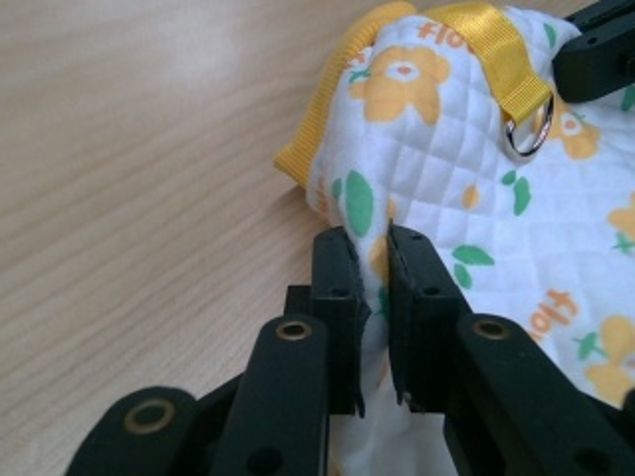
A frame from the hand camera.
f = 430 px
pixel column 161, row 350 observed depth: 13.8cm
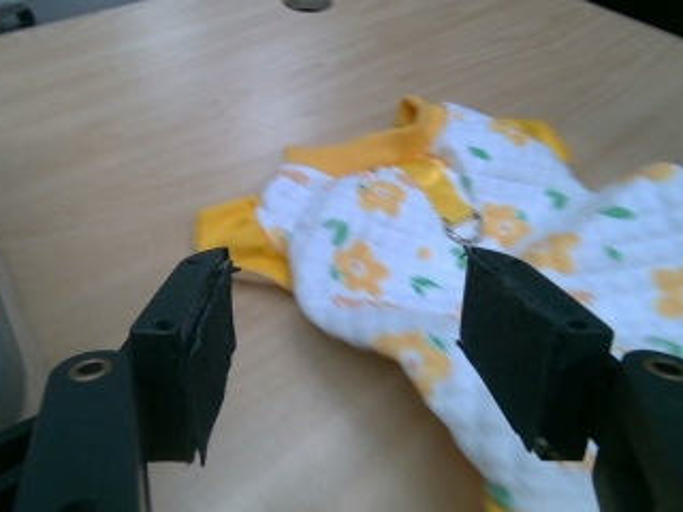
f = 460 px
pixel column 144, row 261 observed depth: 23.0cm
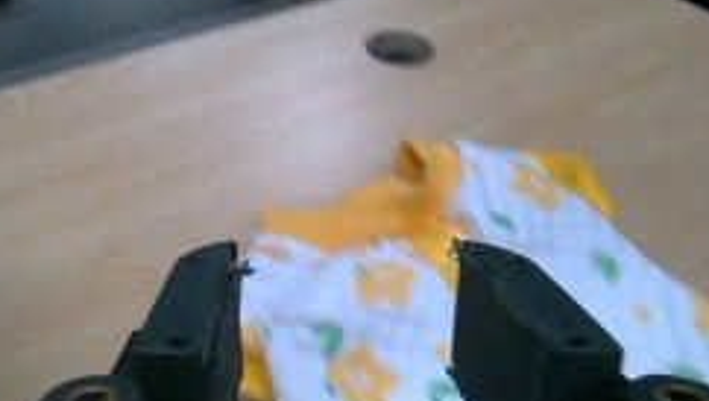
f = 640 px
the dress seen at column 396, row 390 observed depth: 24.1cm
